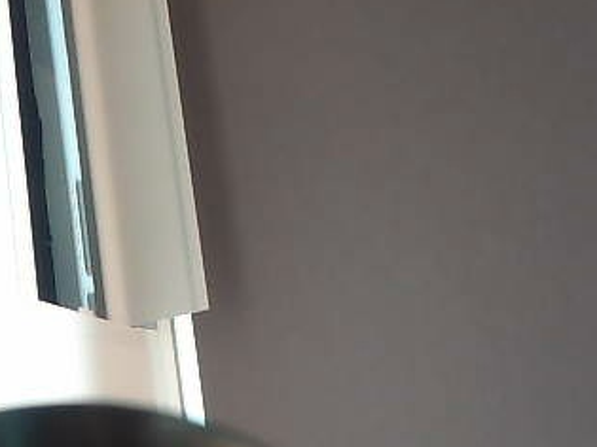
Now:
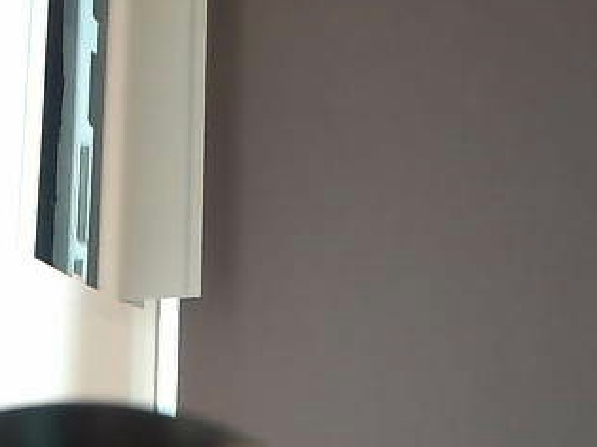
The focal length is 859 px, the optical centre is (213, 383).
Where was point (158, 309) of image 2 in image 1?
[172, 330]
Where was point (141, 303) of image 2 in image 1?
[154, 326]
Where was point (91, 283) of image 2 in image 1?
[102, 314]
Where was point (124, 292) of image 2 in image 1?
[134, 317]
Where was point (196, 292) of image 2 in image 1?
[203, 305]
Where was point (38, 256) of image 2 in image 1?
[42, 298]
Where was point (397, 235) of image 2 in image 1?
[395, 217]
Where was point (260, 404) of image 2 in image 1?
[286, 407]
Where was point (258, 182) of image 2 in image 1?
[250, 188]
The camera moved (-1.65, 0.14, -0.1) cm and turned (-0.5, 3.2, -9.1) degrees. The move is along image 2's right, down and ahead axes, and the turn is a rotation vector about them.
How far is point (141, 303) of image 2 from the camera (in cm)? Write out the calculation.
Match in image 1: (154, 326)
Lens distortion: small
With the camera's turn undone = (154, 326) rotated by (0.5, -3.2, 9.1) degrees = (116, 306)
Parallax in x = 116 − 141 = -25 px
Pixels from centre = 116 − 213 = -97 px
Depth = (focal length × move right − pixels from centre × move ahead) / parallax = (859 × (-1.65) − (-97) × (-0.1)) / (-25) = (-1417.35 − 9.7) / (-25) = -1427.05 / (-25) = 57.1 cm
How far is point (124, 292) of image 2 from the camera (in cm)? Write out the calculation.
Match in image 1: (134, 317)
Lens distortion: small
With the camera's turn undone = (134, 317) rotated by (0.5, -3.2, 9.1) degrees = (98, 293)
Parallax in x = 98 − 124 = -26 px
Pixels from centre = 98 − 213 = -115 px
Depth = (focal length × move right − pixels from centre × move ahead) / parallax = (859 × (-1.65) − (-115) × (-0.1)) / (-26) = (-1417.35 − 11.5) / (-26) = -1428.85 / (-26) = 55.0 cm
